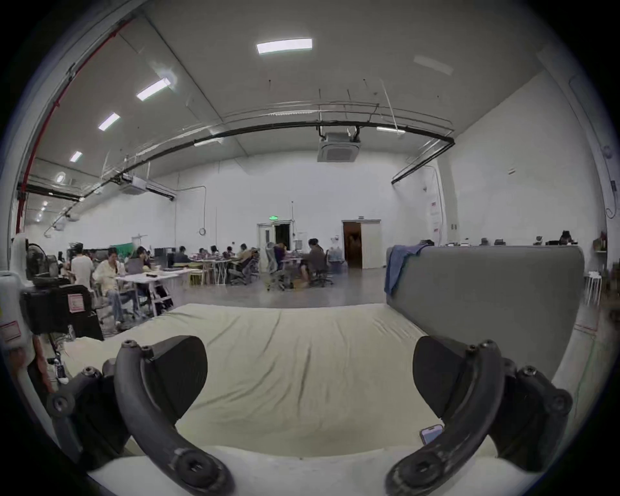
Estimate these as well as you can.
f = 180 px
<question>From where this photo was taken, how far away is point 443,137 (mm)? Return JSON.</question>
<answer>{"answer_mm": 3363}</answer>
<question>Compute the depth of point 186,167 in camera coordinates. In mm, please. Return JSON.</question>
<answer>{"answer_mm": 7374}</answer>
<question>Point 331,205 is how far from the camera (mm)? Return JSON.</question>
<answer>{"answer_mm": 7443}</answer>
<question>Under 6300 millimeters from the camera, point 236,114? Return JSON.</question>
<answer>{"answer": true}</answer>
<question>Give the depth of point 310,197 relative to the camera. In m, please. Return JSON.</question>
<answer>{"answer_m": 7.448}</answer>
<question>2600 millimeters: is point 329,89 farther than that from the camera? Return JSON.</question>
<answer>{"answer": true}</answer>
